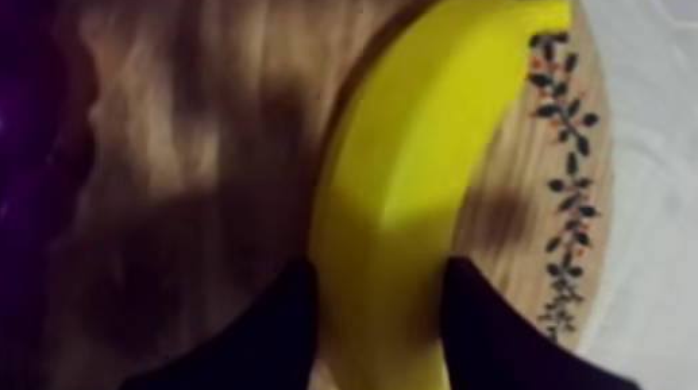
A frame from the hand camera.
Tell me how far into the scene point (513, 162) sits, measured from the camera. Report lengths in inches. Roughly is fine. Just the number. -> 6
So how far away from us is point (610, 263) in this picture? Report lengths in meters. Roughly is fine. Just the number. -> 0.21
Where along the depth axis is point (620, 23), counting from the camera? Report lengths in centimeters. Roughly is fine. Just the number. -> 18
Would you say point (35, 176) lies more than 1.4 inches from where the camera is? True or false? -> True.
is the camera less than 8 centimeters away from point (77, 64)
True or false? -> False.
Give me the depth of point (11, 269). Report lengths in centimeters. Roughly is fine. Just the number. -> 8
